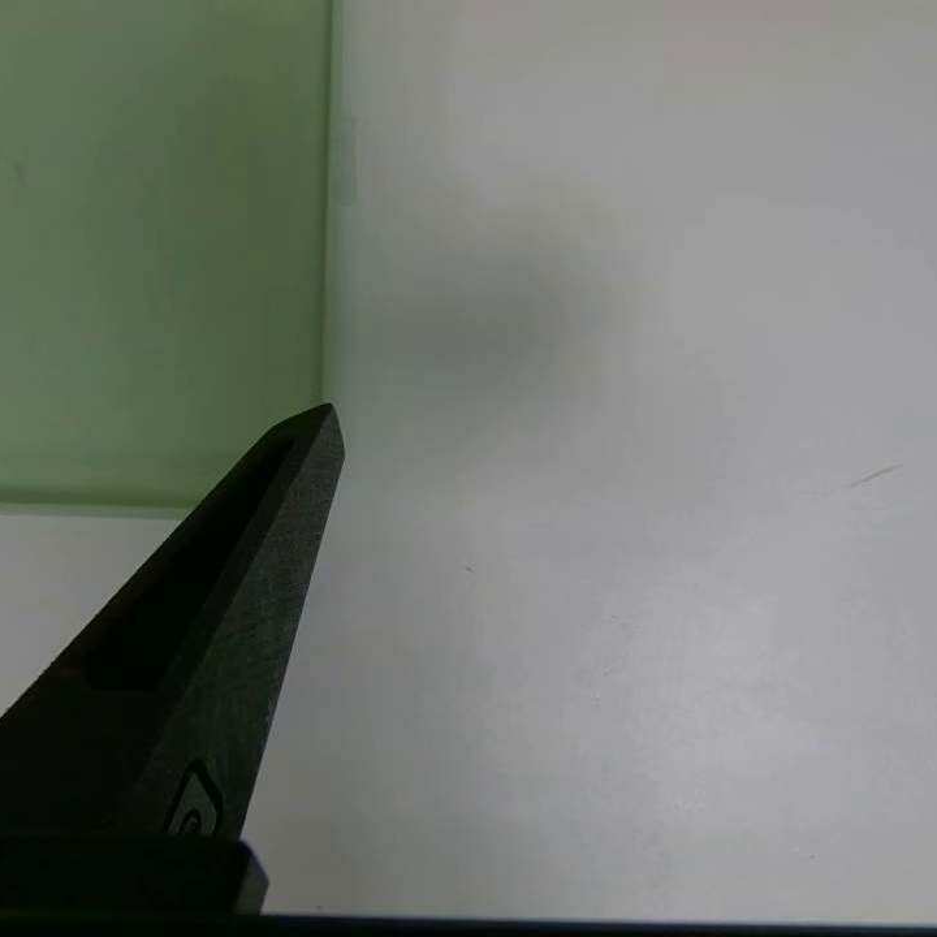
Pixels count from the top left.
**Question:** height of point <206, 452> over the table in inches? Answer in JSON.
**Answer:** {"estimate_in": 0.0}

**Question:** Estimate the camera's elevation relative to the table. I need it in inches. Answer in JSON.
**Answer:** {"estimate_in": 12.0}

